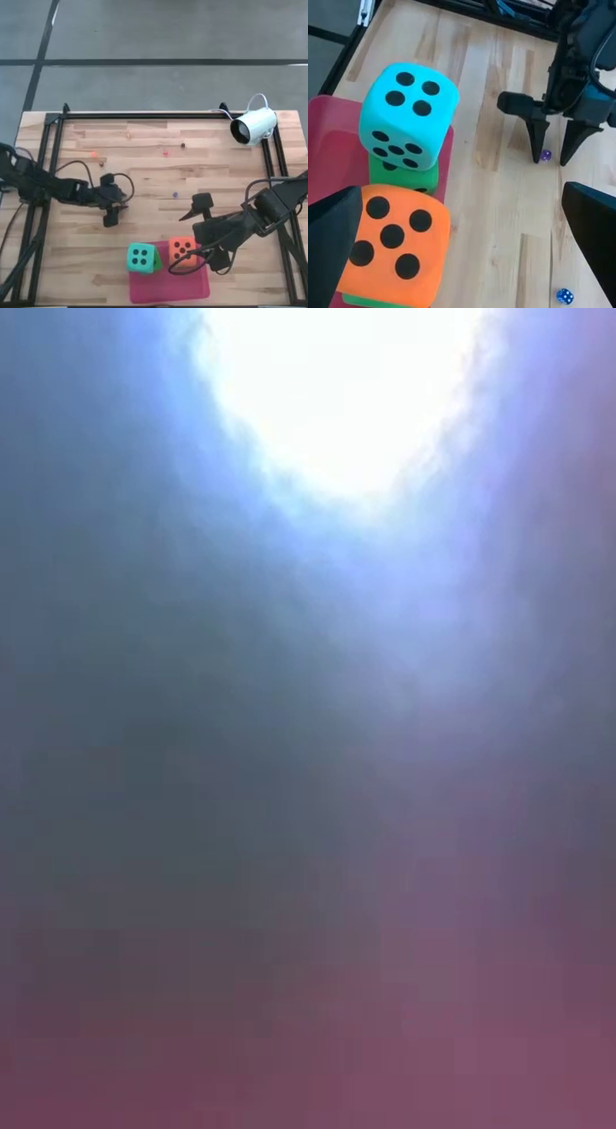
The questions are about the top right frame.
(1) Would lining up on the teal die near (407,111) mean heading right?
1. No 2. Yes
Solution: 1.
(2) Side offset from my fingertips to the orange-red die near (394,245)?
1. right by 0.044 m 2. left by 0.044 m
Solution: 2.
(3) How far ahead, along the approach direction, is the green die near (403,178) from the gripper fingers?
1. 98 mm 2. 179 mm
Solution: 2.
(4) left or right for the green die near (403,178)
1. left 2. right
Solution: 1.
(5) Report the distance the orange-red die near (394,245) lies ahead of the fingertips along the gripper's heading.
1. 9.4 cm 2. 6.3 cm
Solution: 2.
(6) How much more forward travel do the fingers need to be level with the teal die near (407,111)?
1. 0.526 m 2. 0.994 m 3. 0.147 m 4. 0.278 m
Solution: 3.
